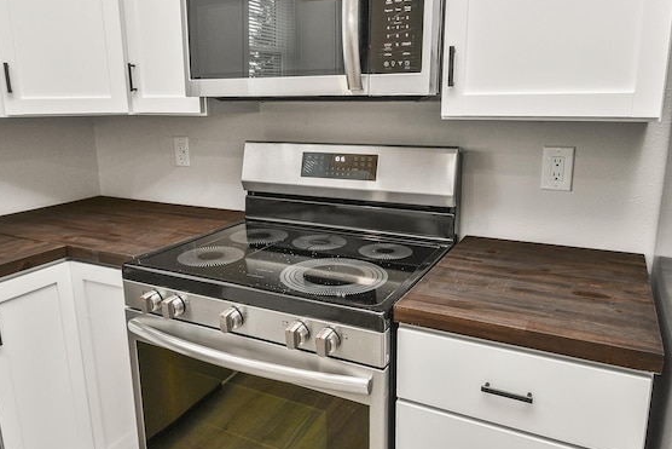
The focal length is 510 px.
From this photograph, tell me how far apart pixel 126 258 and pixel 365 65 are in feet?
2.74

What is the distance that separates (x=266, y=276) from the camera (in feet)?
4.12

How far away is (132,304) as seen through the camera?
1389 millimetres

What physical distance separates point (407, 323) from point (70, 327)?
3.63 ft

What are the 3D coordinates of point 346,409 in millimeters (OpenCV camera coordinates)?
(22, 401, 1115)

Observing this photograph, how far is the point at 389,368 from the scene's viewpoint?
1089 millimetres

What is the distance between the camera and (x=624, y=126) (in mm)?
1322

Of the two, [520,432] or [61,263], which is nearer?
[520,432]

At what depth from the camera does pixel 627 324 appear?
0.96 meters

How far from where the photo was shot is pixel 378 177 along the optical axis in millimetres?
1538

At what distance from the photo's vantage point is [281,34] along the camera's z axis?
4.38ft

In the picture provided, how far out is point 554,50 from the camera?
111 centimetres

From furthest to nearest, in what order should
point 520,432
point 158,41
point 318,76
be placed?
1. point 158,41
2. point 318,76
3. point 520,432

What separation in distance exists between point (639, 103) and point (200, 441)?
4.41 feet

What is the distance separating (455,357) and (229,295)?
53 centimetres

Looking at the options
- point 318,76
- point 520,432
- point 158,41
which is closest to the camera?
point 520,432

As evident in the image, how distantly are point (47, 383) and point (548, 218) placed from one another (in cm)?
156

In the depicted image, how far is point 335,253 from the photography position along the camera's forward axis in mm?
1459

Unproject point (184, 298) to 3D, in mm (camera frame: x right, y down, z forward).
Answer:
(-383, 186, 1278)

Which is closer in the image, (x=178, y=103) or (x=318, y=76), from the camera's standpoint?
(x=318, y=76)

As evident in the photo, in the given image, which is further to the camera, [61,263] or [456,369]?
[61,263]

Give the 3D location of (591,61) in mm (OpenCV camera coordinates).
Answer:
(545, -348, 1088)

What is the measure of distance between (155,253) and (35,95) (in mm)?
730
